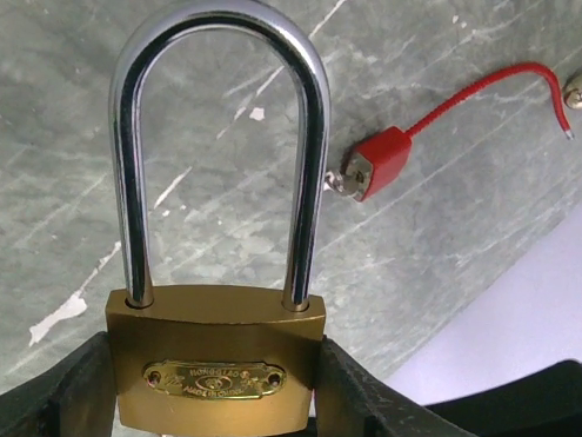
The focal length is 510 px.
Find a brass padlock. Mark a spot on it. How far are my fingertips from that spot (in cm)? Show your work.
Where the fingertips would meet: at (220, 345), depth ≈ 14.9 cm
Brass padlock: at (215, 346), depth ≈ 12.8 cm
Forward = object depth - fingertip depth = 12.8 - 14.9 = -2.1 cm
Right of the fingertips ≈ 0.0 cm
Down from the fingertips ≈ -0.2 cm
Distance = sqrt(forward^2 + right^2 + down^2) = sqrt((-2.1)^2 + 0.0^2 + (-0.2)^2) = 2.1 cm
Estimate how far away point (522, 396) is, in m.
0.162
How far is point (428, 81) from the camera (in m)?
0.281
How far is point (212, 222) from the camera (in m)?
0.258
